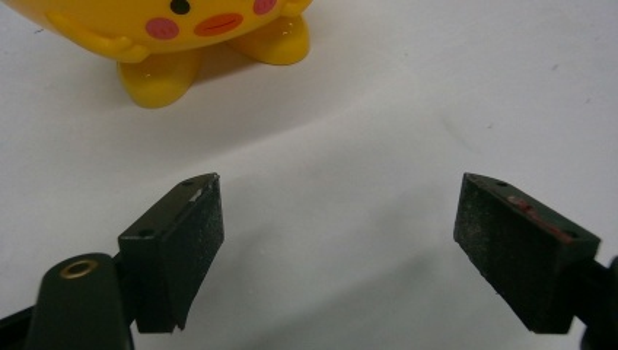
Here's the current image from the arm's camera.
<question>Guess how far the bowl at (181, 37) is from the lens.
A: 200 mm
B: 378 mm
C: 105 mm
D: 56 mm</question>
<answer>C</answer>
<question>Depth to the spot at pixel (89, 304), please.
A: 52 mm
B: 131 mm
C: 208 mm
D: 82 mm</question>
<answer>A</answer>
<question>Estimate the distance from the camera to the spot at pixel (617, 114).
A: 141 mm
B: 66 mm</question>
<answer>A</answer>
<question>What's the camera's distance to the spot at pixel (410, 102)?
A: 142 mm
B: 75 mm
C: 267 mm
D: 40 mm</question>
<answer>A</answer>
